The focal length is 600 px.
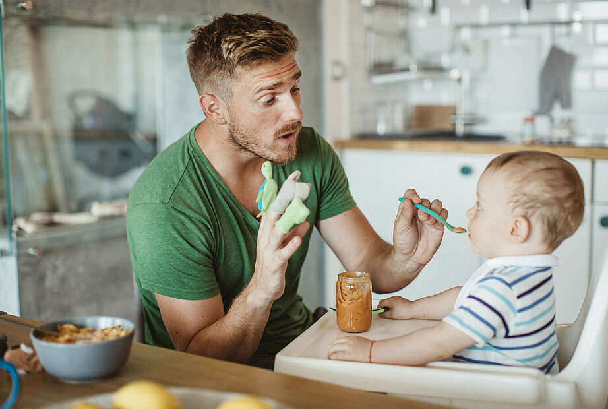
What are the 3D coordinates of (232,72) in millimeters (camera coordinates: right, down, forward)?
(-172, -317, 1431)

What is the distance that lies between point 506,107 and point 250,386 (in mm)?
3218

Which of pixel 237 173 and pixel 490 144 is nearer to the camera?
pixel 237 173

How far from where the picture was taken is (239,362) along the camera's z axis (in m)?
1.31

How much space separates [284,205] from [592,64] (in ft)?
9.49

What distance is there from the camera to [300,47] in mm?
3029

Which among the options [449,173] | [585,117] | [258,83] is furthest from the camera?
[585,117]

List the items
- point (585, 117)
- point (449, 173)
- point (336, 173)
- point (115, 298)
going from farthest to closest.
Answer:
point (585, 117) → point (449, 173) → point (115, 298) → point (336, 173)

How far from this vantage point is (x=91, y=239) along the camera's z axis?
2.24 metres

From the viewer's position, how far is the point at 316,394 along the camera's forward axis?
738 millimetres

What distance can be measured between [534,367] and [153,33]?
2.04m

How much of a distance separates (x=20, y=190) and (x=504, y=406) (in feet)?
5.85

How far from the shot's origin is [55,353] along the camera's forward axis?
0.75m

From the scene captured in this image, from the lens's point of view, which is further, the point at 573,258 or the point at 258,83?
the point at 573,258

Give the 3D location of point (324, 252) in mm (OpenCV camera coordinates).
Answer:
(110, 261, 3254)

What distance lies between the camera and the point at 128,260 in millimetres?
2387

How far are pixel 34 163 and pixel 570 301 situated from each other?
2234 mm

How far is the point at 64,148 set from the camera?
2260mm

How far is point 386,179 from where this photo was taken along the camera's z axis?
3.04m

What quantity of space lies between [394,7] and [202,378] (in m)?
3.32

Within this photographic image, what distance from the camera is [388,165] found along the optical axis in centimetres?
303

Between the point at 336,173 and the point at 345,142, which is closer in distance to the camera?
the point at 336,173

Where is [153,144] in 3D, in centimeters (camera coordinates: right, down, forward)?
(-65, -26, 259)
